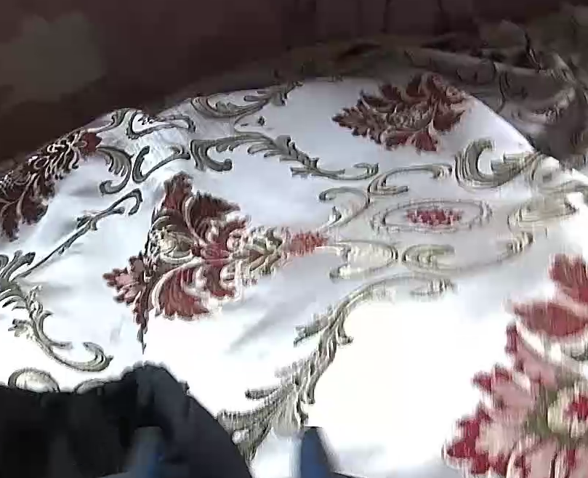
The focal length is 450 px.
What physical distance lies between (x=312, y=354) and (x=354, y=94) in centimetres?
35.1

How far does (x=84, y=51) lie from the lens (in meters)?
0.64

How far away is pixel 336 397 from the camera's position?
17.1cm

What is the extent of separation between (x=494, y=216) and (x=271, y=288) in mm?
157

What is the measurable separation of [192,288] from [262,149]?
0.567 ft

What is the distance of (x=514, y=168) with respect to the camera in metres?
0.32

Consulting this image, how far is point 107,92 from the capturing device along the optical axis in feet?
2.23

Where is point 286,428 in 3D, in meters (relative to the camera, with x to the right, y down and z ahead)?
(-0.002, 0.075, 0.167)

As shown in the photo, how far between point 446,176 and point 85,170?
34.0cm

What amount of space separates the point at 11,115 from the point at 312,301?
27.90 inches

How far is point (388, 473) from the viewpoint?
0.13 meters

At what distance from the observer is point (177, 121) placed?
42.7 cm

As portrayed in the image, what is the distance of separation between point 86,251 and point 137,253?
0.05 meters

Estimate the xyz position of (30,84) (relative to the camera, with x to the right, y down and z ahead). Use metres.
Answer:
(-0.435, -0.291, 0.645)

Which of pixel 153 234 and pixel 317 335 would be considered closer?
pixel 317 335

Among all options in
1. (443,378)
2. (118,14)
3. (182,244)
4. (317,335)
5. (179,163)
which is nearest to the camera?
(443,378)

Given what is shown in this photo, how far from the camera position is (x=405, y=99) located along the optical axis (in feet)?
1.52

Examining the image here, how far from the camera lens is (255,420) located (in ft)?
0.58

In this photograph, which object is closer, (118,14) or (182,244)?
(182,244)

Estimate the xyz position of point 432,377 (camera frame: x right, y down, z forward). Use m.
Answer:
(0.054, 0.050, 0.159)

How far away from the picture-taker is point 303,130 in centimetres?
42.3

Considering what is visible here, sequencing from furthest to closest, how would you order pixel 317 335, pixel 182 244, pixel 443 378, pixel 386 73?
1. pixel 386 73
2. pixel 182 244
3. pixel 317 335
4. pixel 443 378

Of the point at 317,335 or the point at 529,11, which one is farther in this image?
the point at 529,11
